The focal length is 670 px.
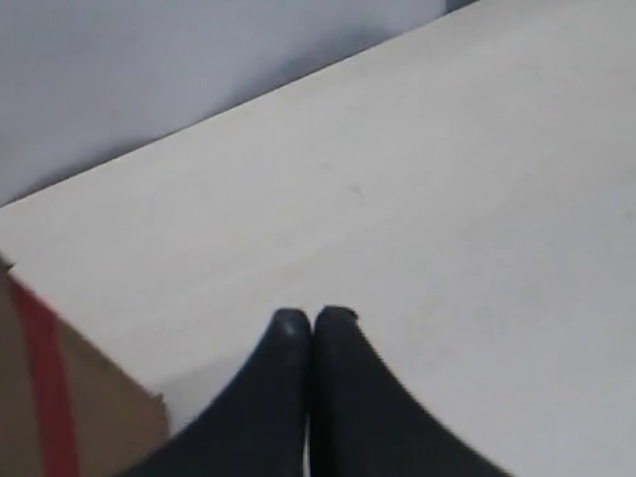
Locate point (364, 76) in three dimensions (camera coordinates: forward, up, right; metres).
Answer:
(0.537, 0.131, 0.038)

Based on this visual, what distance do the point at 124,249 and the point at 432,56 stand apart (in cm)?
28.3

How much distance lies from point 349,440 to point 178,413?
1.081 feet

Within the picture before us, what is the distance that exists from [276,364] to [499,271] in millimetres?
325

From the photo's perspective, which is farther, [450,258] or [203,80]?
[203,80]

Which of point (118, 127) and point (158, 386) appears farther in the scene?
point (118, 127)

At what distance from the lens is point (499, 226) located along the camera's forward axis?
0.42 metres

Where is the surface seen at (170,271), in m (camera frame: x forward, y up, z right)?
(0.452, -0.022, -0.100)

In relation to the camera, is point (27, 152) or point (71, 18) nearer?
point (71, 18)

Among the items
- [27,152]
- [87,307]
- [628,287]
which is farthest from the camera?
[27,152]

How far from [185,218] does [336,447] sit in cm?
41.6

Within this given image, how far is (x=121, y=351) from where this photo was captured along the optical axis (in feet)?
1.38

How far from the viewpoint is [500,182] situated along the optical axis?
43.9 centimetres

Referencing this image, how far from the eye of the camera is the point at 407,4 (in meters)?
0.56

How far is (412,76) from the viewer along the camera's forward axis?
52.4cm

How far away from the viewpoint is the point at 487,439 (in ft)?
1.12

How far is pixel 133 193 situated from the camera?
0.51 m

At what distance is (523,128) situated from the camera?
1.523 ft

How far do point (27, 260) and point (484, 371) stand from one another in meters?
0.33

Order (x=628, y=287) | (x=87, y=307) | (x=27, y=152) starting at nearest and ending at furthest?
(x=628, y=287) → (x=87, y=307) → (x=27, y=152)

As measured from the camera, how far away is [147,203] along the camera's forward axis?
498 millimetres

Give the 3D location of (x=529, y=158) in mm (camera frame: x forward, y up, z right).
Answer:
(447, 53, 139)

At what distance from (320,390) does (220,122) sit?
0.47m
